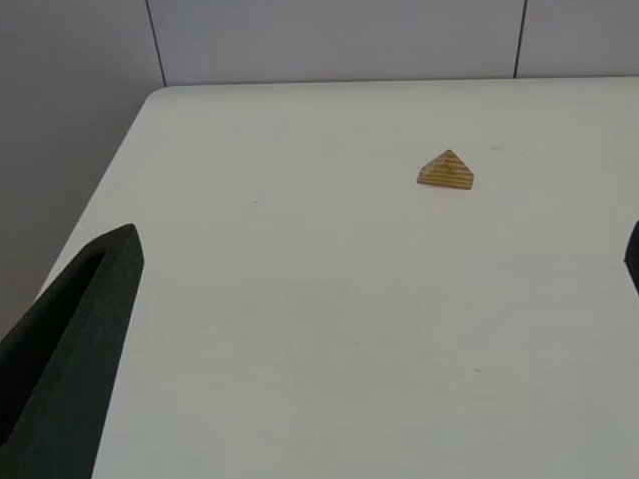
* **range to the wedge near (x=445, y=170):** 56.7 cm
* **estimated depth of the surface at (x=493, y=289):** 46.2 cm
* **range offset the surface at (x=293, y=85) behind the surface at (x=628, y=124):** 9.8 cm
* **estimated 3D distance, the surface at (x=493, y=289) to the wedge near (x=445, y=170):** 14.3 cm
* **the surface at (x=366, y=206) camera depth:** 54.9 cm
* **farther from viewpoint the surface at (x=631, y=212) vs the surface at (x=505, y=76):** The surface at (x=505, y=76)
